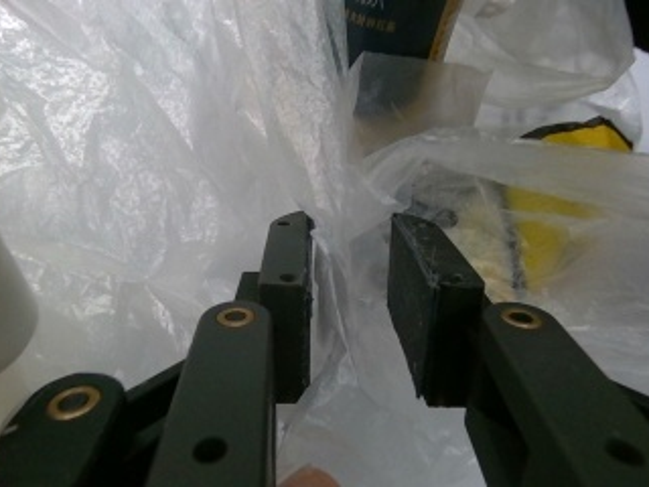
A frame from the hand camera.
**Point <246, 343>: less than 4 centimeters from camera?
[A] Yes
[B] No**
B

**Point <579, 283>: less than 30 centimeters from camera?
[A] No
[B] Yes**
B

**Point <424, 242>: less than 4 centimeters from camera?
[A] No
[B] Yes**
A

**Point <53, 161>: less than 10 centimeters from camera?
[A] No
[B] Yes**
A

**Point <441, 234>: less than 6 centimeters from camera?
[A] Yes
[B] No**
B

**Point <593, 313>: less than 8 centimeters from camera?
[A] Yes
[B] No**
B

